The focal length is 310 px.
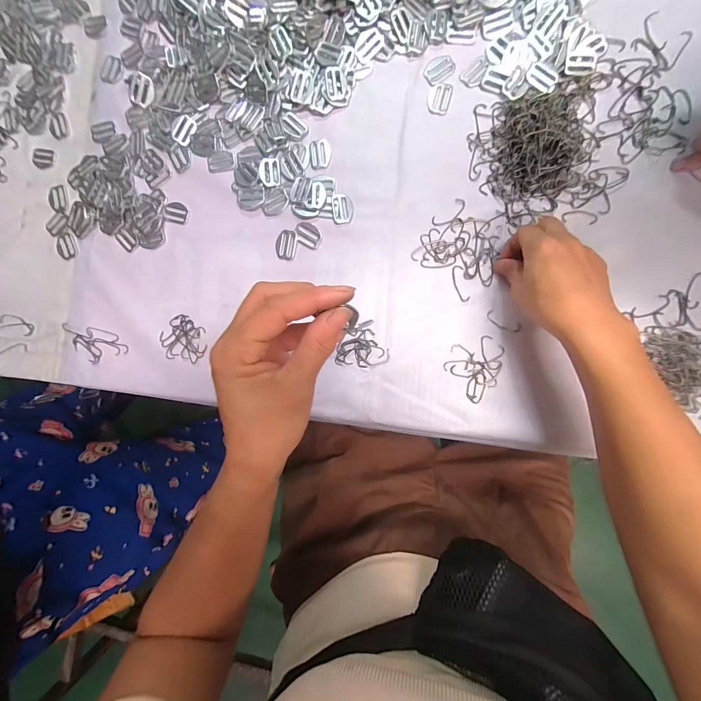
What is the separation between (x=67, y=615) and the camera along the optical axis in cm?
42.4

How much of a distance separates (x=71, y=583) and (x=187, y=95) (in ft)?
2.107

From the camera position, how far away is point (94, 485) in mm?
480

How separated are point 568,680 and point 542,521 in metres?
0.213

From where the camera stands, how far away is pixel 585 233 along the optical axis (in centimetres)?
32.1

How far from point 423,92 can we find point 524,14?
123mm

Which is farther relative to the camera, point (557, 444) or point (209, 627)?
point (557, 444)

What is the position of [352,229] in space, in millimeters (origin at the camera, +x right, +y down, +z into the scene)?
(3, -136, 353)

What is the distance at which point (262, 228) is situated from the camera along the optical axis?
1.187 feet

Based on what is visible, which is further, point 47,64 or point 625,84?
point 47,64

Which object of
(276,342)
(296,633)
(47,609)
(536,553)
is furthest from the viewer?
(47,609)

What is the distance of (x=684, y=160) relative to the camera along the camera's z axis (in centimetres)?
30.6

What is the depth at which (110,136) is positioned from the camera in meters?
0.383

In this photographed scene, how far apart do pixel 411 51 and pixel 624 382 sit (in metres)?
0.395

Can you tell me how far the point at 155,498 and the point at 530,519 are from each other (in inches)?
22.53

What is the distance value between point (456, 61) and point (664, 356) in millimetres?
375

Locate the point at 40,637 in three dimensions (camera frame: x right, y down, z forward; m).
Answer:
(-0.403, 0.373, 0.407)

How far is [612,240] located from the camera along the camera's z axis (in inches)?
12.47

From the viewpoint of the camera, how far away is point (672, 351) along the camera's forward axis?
0.306 meters

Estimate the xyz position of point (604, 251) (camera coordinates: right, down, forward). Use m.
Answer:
(0.257, -0.100, 0.317)

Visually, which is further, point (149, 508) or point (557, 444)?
point (149, 508)

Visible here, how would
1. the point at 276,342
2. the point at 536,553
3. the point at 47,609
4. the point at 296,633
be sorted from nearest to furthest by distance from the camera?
the point at 276,342
the point at 296,633
the point at 536,553
the point at 47,609

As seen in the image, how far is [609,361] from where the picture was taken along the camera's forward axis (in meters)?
0.224
